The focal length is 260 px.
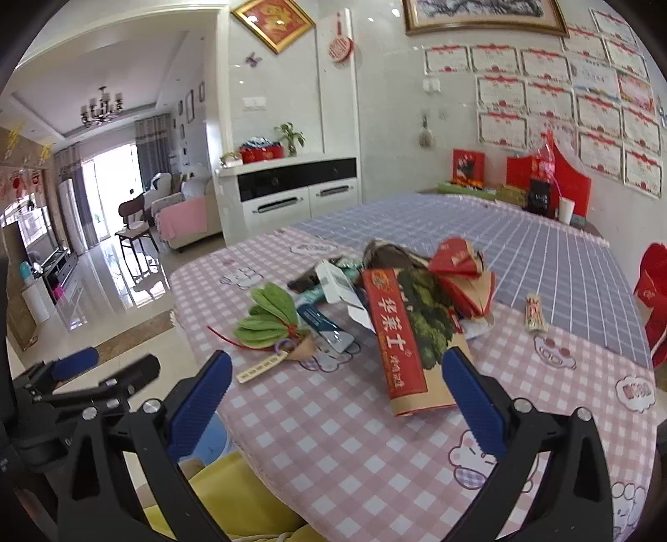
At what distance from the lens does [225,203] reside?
1429 millimetres

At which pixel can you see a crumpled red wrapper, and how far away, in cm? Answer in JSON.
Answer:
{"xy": [457, 267], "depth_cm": 24.6}

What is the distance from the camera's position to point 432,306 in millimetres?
244

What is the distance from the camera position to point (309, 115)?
163.3cm

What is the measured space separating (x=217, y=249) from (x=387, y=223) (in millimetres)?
2445

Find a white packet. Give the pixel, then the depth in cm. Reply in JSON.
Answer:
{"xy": [338, 286], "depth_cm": 25.4}

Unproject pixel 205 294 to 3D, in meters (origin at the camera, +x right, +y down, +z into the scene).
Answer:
(-0.209, 0.025, 0.375)

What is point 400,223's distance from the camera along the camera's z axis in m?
0.623

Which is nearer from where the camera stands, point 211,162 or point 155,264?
point 211,162

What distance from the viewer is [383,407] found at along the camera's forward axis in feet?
0.641

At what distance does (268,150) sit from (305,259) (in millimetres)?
1113

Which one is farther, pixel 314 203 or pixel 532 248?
pixel 314 203

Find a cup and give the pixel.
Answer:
(565, 209)

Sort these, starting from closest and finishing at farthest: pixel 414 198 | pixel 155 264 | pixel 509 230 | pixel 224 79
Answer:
pixel 509 230 → pixel 414 198 → pixel 224 79 → pixel 155 264

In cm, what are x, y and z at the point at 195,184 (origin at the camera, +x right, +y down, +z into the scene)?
(-195.9, -133.8, 303.5)

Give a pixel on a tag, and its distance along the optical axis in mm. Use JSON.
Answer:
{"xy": [261, 367], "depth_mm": 240}

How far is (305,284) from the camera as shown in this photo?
36.1cm

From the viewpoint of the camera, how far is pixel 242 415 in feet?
0.628

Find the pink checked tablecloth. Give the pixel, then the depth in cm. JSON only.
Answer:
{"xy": [334, 417], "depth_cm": 19.1}

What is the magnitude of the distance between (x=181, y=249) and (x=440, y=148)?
292.9 centimetres

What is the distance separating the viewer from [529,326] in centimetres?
24.8

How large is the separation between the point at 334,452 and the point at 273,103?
1865mm

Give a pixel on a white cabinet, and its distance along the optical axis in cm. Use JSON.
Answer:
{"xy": [292, 196], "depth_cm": 140.8}
